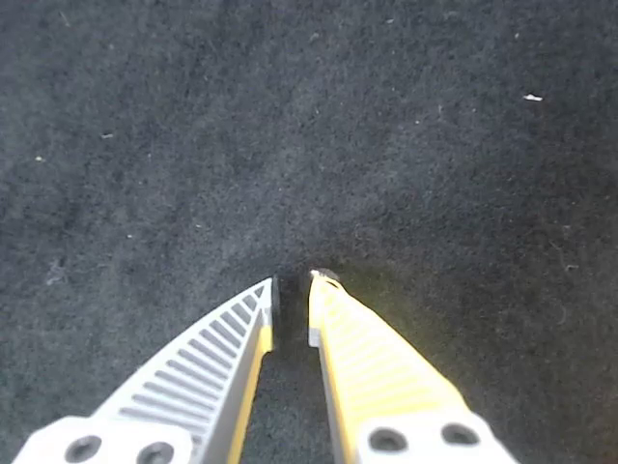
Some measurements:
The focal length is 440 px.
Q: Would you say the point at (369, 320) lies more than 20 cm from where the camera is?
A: No.
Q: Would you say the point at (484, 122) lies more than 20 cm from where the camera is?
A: No.
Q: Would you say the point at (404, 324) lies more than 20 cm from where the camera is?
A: No.
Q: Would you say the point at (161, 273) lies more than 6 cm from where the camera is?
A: Yes.
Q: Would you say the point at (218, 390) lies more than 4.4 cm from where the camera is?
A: Yes.
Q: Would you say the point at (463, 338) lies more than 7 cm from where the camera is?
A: Yes.
